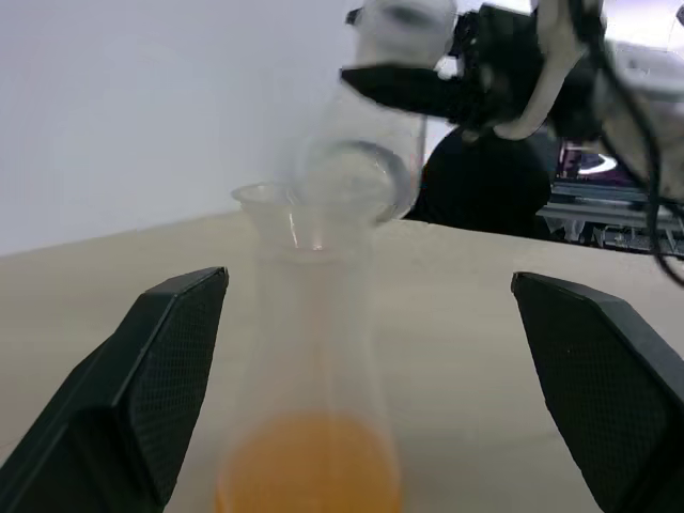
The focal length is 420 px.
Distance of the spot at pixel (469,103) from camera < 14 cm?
No.
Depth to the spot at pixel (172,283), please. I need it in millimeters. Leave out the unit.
84
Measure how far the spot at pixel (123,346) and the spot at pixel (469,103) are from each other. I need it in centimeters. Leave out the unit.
23.1
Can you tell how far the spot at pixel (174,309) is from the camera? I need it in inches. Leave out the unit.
2.8
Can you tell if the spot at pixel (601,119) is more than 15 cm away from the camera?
Yes.
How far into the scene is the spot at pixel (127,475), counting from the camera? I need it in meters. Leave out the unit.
0.062
